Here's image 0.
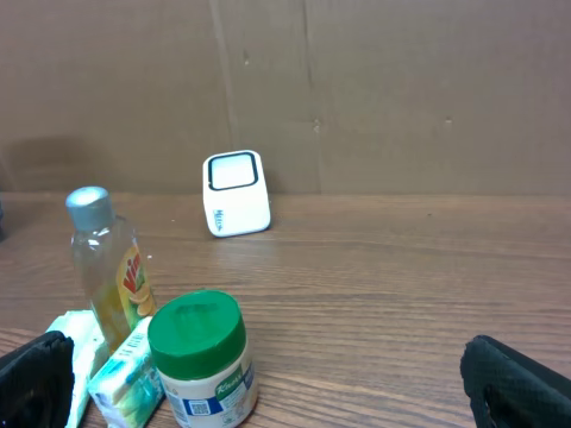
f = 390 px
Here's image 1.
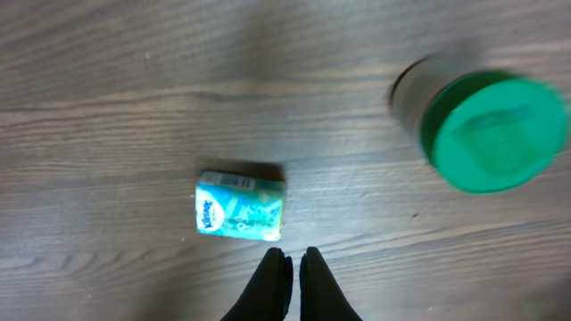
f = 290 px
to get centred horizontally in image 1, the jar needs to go left.
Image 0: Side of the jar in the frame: left.
